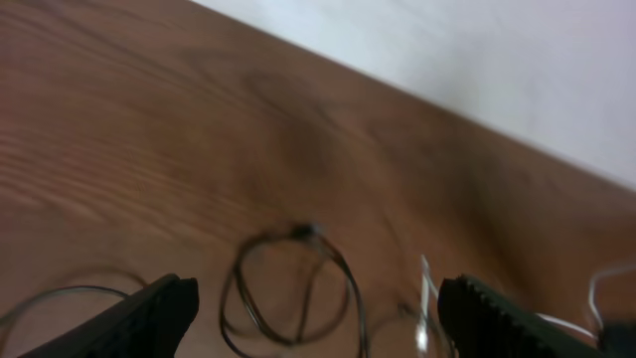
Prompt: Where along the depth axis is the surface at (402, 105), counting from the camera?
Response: 571 mm, roughly.

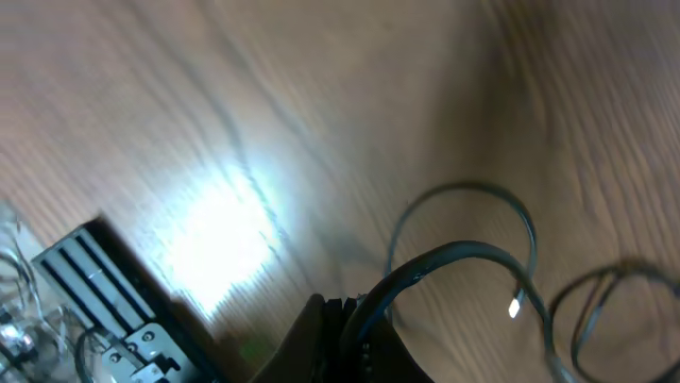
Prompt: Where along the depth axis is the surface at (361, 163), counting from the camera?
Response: 313 mm, roughly.

